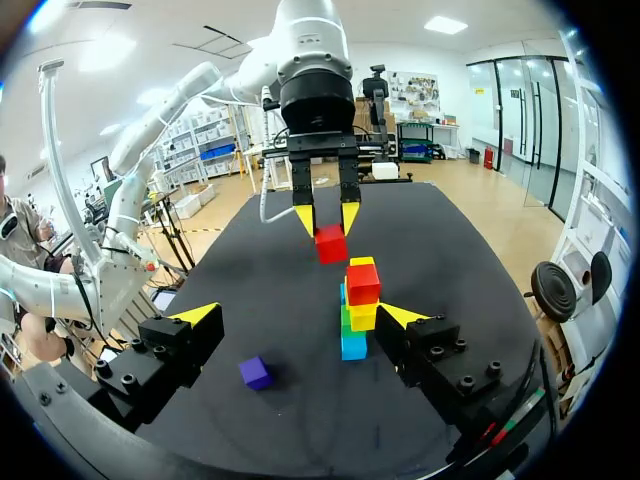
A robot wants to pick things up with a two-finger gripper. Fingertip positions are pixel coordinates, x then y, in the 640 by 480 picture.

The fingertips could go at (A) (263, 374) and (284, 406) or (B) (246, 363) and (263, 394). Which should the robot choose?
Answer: B

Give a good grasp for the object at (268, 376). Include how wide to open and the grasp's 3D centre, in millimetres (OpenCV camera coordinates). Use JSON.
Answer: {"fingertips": [[241, 383], [277, 367]], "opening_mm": 54, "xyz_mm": [-59, 181, 217]}

